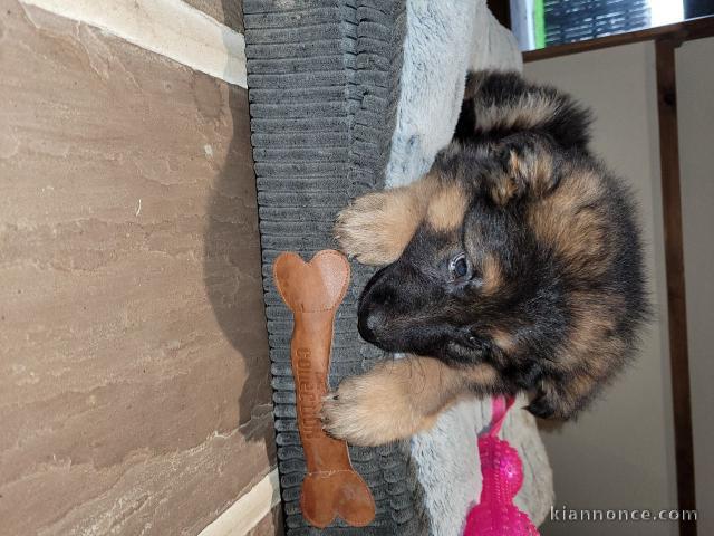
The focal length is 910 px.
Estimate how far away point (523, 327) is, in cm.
68.4
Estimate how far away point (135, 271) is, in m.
0.586
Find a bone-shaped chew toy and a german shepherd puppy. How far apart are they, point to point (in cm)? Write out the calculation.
Bone-shaped chew toy: at (311, 386), depth ≈ 66.5 cm
German shepherd puppy: at (493, 270), depth ≈ 68.0 cm
Gap in the image plane ≈ 15.9 cm
Depth gap = 68.0 - 66.5 = 1.5 cm
Total distance = √(gap in the image plane² + depth gap²) = √(15.9² + 1.5²) = 16.0 cm
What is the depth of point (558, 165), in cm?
72.4
